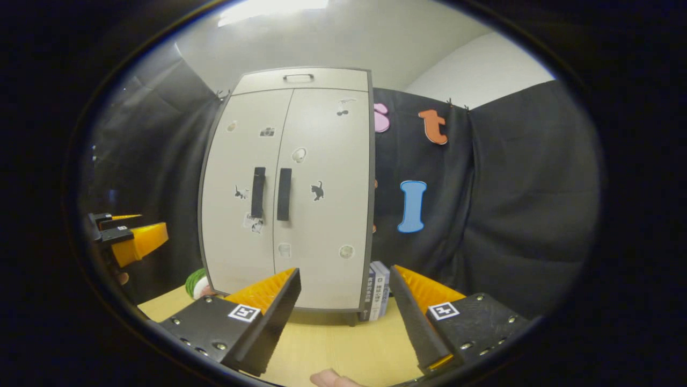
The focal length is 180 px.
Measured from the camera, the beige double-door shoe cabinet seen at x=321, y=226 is 45.2 cm away.
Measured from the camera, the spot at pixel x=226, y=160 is 43.0 cm away.
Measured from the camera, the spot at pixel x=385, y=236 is 89.0 cm away.
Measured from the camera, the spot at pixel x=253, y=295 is 9.0 cm away.
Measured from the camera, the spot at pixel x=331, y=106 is 46.9 cm away.
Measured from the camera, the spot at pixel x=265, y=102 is 45.1 cm away.
